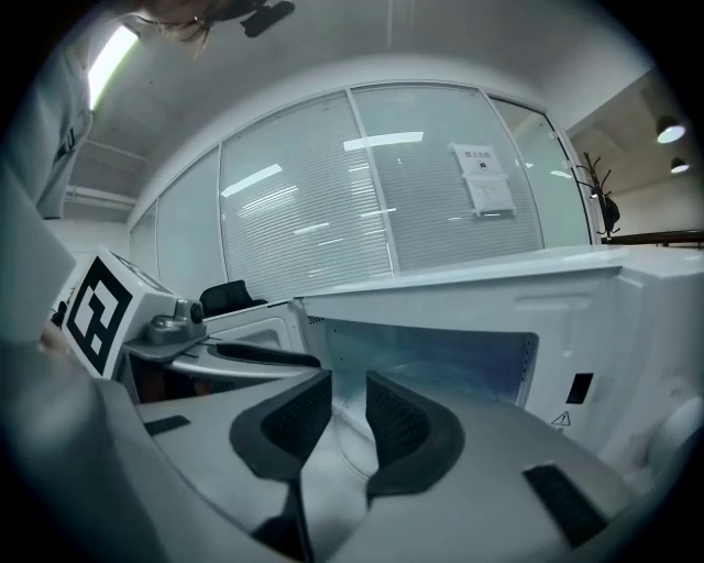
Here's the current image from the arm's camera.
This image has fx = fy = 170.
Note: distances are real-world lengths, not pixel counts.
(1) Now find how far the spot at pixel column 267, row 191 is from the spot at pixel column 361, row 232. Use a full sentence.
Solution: The straight-line distance between the spot at pixel column 361, row 232 and the spot at pixel column 267, row 191 is 25.3 inches.
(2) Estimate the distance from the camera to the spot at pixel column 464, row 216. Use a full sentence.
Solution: The spot at pixel column 464, row 216 has a depth from the camera of 30.3 inches.
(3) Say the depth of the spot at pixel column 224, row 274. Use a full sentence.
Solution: The range from the camera to the spot at pixel column 224, row 274 is 37.6 inches.
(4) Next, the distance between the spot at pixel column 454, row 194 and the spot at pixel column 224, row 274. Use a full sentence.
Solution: From the spot at pixel column 454, row 194 to the spot at pixel column 224, row 274 it is 58.9 inches.
